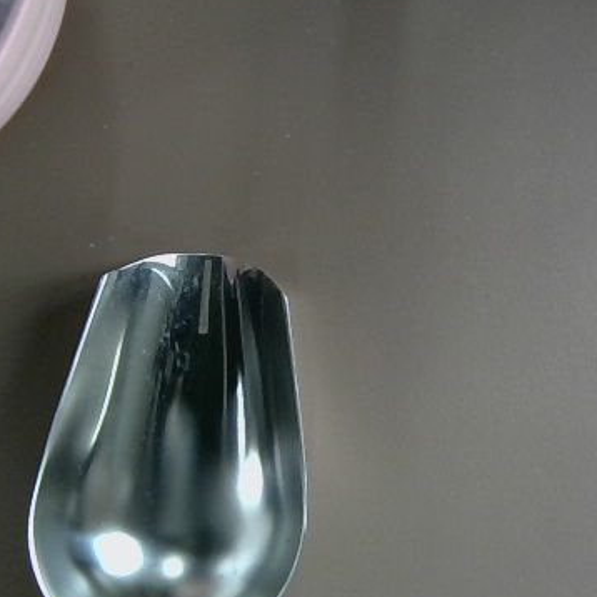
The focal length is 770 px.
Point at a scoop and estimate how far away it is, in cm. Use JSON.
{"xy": [167, 524], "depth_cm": 29.2}
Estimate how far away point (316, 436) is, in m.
0.322
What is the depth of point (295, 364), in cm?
32.0
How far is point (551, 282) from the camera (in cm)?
32.5
